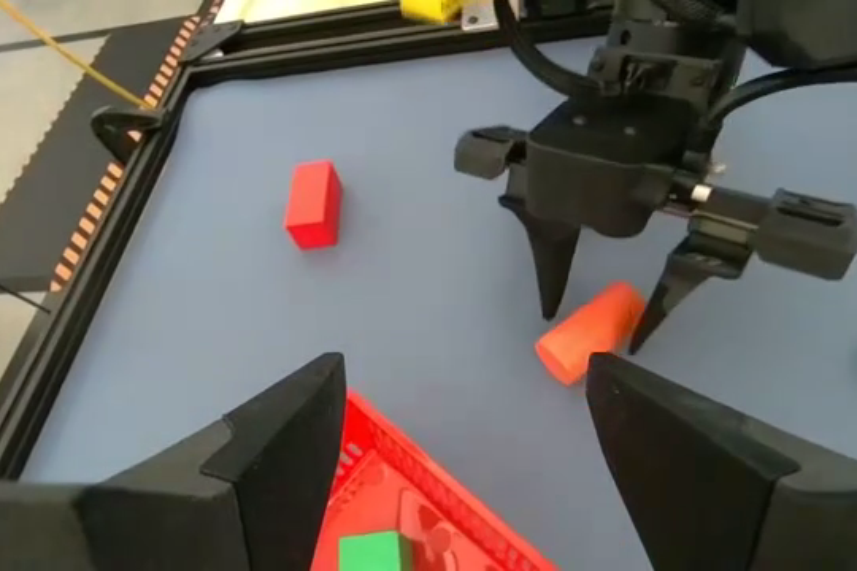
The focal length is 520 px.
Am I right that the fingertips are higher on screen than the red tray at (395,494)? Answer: yes
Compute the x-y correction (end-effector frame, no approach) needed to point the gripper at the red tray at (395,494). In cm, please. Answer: left by 2 centimeters; down by 14 centimeters
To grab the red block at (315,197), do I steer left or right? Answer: left
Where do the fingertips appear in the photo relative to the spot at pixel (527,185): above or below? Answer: below
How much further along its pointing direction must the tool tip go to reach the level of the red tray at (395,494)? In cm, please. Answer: 13 centimeters
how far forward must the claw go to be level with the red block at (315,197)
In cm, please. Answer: 27 centimeters
